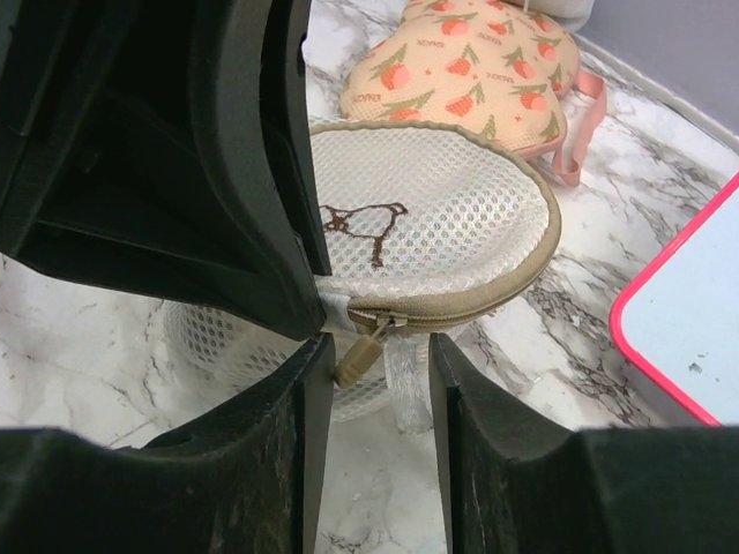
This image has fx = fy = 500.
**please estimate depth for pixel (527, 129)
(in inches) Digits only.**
13.7

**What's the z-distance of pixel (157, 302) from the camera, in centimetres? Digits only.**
29.5

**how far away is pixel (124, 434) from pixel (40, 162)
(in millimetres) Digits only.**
196

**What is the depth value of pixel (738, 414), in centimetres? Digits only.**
23.8

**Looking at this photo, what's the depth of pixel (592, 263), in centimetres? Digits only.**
35.2

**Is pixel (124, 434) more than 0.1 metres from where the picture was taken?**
yes

